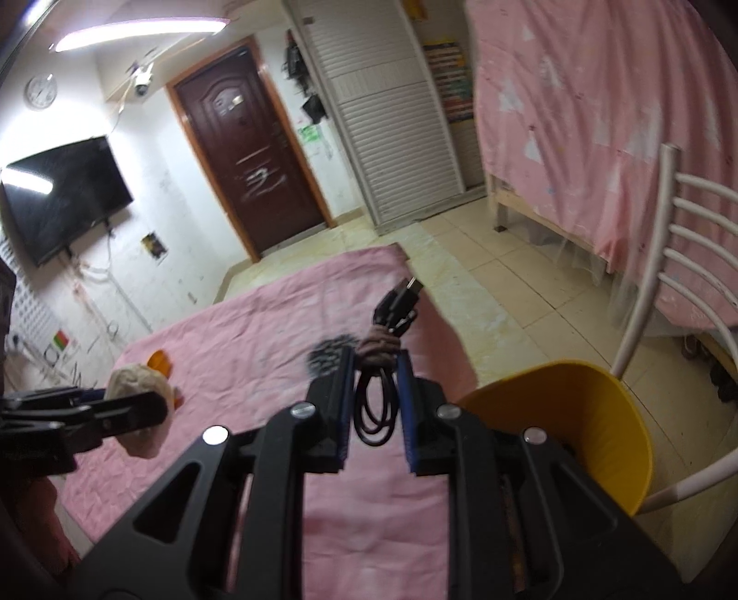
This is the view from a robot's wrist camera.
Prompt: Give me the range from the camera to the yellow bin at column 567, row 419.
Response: 0.28 m, roughly.

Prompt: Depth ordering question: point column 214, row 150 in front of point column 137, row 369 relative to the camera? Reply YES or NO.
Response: NO.

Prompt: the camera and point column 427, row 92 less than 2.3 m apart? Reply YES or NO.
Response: YES.

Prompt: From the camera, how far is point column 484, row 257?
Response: Maybe 1.52 m.

